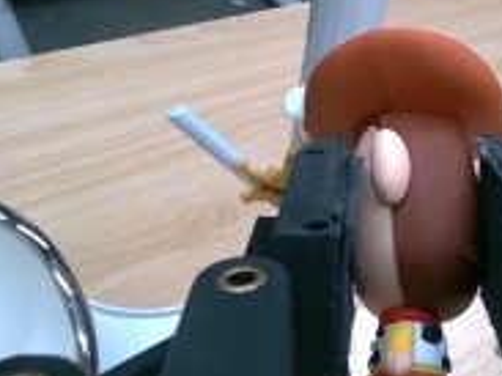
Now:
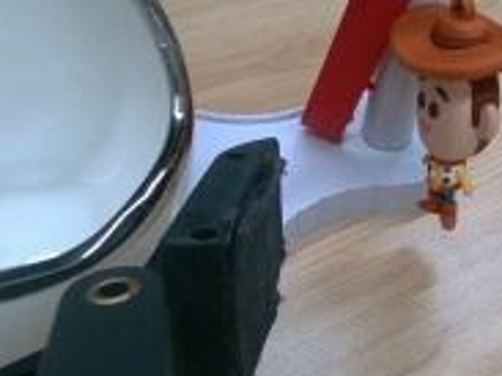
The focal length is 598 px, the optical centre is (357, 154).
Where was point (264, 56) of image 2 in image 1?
[175, 230]
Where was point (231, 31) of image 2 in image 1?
[143, 203]
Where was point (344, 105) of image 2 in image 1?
hidden
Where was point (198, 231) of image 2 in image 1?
on the gripper
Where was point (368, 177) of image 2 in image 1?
hidden
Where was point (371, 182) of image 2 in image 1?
hidden
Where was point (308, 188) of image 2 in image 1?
out of view
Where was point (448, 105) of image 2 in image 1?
hidden
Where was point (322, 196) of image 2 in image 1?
out of view
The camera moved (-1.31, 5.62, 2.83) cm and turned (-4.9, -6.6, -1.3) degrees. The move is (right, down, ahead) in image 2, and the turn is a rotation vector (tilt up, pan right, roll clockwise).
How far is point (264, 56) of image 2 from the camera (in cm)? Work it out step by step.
Same point in image 1: (175, 230)
Lens distortion: small
Corrected for the turn = (175, 230) rotated by (4.9, 6.6, 1.3) degrees = (248, 174)
Shift in y = 174 - 56 = 118 px
Pixels from centre = 174 - 154 = 20 px
Depth = (focal length · move down - pixels from centre · move ahead) / shift = (598 · 5.62 - 20 · 2.83) / 118 = (3360.76 - 56.6) / 118 = 3304.16 / 118 = 28.0 cm
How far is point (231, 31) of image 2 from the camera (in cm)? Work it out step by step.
Same point in image 1: (143, 203)
Lens distortion: small
Corrected for the turn = (143, 203) rotated by (4.9, 6.6, 1.3) degrees = (218, 147)
Shift in y = 147 - 31 = 116 px
Pixels from centre = 147 - 154 = -7 px
Depth = (focal length · move down - pixels from centre · move ahead) / shift = (598 · 5.62 - (-7) · 2.83) / 116 = (3360.76 - (-19.81)) / 116 = 3380.57 / 116 = 29.1 cm
